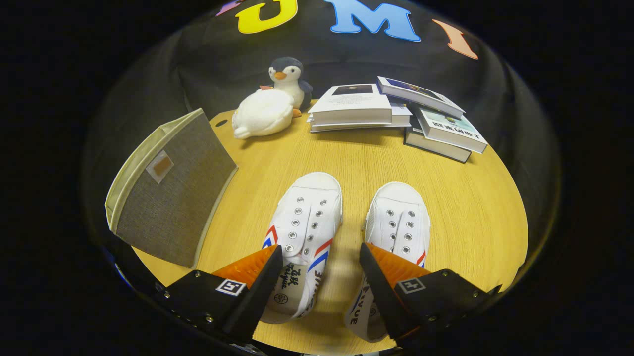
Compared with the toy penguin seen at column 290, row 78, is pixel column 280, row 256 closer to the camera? Yes
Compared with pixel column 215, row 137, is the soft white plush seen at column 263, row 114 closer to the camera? No
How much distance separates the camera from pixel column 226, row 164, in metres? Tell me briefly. Pixel column 226, row 164 is at a depth of 0.296 m.
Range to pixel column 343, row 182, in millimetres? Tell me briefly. From where the picture was taken, pixel column 343, row 182 is about 274 mm away.
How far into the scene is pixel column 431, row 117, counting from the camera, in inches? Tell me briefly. Relative to the camera, pixel column 431, row 117 sits at a depth of 11.0 in.
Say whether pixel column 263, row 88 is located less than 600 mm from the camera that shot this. Yes
